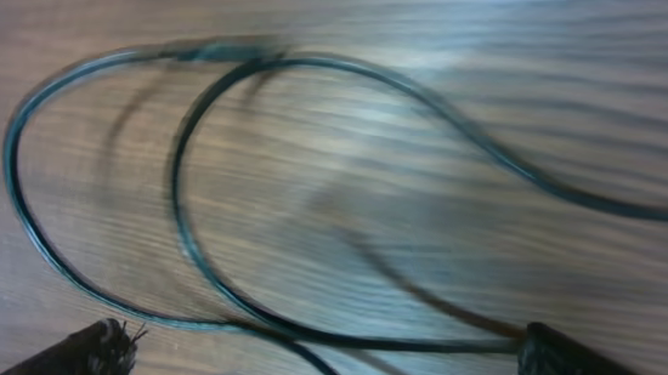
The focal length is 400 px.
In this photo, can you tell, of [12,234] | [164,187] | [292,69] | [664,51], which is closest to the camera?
[664,51]

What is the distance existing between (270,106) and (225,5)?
0.04m

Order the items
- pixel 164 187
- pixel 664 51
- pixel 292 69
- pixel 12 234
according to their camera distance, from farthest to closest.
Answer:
pixel 12 234, pixel 164 187, pixel 292 69, pixel 664 51

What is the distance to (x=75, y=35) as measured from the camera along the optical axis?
188 millimetres

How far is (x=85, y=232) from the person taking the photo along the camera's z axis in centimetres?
21.5

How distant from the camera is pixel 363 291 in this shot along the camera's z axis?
6.76 inches

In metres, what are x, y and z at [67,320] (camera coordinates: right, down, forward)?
(-0.164, 0.082, 0.236)

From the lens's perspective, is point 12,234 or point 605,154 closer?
point 605,154

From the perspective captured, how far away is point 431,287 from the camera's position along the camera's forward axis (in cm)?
16.2

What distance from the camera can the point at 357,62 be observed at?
15.2 cm

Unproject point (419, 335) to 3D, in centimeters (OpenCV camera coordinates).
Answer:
(3.7, 6.4, 16.8)

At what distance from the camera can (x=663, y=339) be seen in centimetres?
14.0

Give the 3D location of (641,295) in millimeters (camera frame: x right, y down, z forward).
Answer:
(109, 38, 139)

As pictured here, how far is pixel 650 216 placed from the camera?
133 millimetres

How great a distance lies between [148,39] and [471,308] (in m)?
0.18

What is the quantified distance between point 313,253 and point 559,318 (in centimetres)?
10.1

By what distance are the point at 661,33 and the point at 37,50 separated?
0.862ft

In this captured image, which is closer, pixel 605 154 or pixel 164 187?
pixel 605 154

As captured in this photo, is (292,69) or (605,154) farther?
(292,69)

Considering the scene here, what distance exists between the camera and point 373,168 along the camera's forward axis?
0.16 meters

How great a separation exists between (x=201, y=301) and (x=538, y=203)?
163 mm

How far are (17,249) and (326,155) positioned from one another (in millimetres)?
210

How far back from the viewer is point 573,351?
0.08 meters
